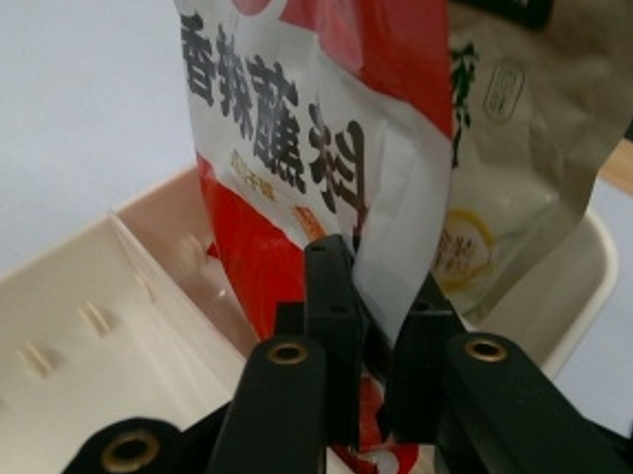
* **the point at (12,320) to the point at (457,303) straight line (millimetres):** 154
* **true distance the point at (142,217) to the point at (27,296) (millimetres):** 48
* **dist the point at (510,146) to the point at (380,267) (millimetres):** 77
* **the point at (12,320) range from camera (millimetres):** 166
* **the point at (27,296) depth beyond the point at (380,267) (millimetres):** 88
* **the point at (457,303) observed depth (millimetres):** 161
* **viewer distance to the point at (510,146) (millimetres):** 133
